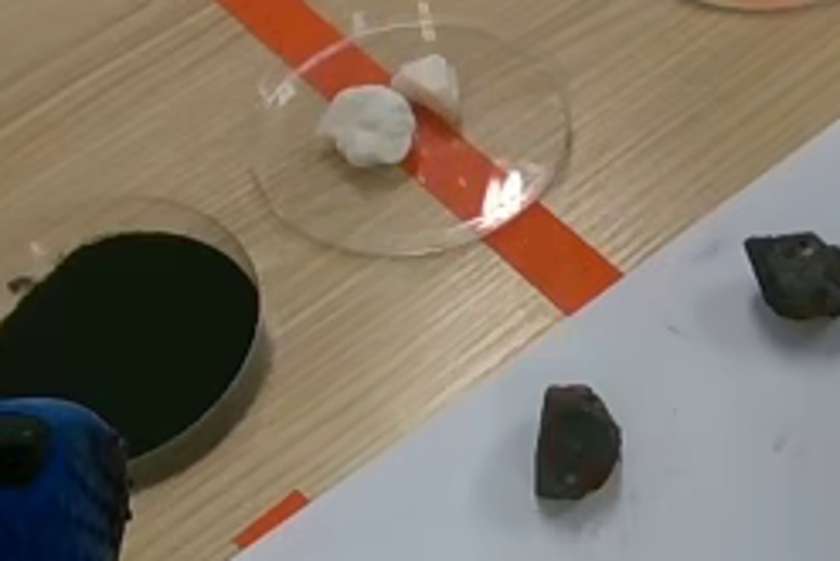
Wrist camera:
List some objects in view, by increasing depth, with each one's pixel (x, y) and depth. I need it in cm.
1. dark rock: [579, 443], 30.7 cm
2. white rock: [372, 127], 36.7 cm
3. white rock: [426, 79], 37.7 cm
4. clear petri dish: [511, 141], 37.8 cm

